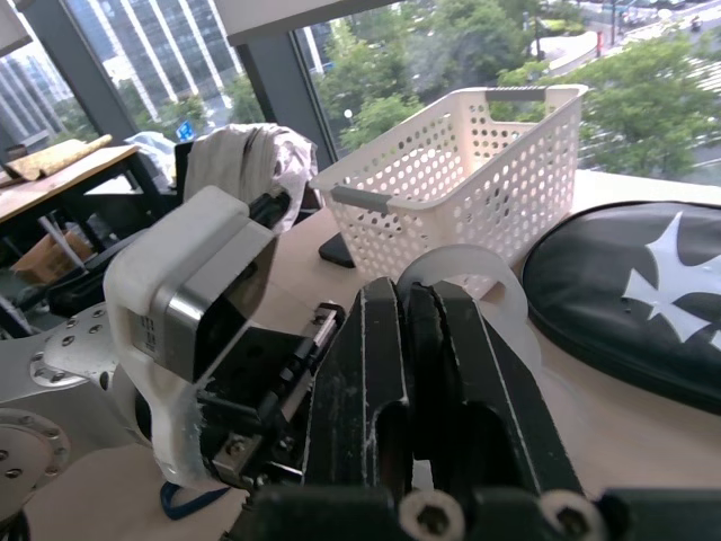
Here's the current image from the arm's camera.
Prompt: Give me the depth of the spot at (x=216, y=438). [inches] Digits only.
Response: 6.1

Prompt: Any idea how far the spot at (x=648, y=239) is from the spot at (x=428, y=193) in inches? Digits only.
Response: 8.8

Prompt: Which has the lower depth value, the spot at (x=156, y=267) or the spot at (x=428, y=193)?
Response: spot at (x=156, y=267)

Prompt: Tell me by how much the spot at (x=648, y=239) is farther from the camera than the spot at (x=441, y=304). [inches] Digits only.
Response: 11.7

